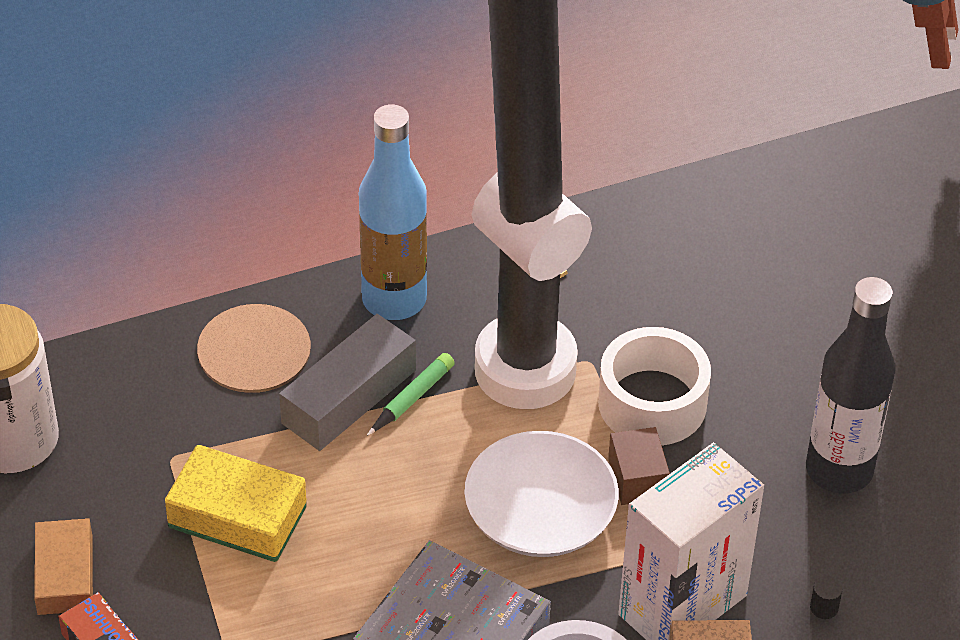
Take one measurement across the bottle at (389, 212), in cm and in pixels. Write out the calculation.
Physical size ≈ 5.9 cm
Endpoints: (359, 212), (426, 212)
Size in the image = 426 - 359 = 67 px
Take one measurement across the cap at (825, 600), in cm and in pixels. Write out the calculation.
Physical size ≈ 3.6 cm
Endpoints: (822, 618), (830, 576)
Size in the image = √((830 - 822)² + (618 - 576)²) = 43 px
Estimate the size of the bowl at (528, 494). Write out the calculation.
Physical size ≈ 13.0 cm
Endpoints: (465, 494), (617, 494)
Size in the image = 617 - 465 = 152 px
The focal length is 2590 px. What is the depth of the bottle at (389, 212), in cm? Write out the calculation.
Distance = focal length × physical size / size in the image = 2590 × 5.9 / 67 = 228.1 cm
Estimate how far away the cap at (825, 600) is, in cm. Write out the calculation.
Distance = focal length × physical size / size in the image = 2590 × 3.6 / 43 = 216.8 cm
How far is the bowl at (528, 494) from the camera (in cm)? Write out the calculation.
Distance = focal length × physical size / size in the image = 2590 × 13.0 / 152 = 221.5 cm
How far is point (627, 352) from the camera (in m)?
2.308
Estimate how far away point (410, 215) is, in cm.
227.9
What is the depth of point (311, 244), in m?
3.611
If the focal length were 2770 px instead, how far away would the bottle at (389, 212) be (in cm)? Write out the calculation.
Distance = focal length × physical size / size in the image = 2770 × 5.9 / 67 = 243.9 cm
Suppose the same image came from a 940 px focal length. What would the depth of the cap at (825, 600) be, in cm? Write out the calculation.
Distance = focal length × physical size / size in the image = 940 × 3.6 / 43 = 78.7 cm
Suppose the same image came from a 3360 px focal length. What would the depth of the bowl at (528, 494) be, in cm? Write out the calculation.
Distance = focal length × physical size / size in the image = 3360 × 13.0 / 152 = 287.4 cm
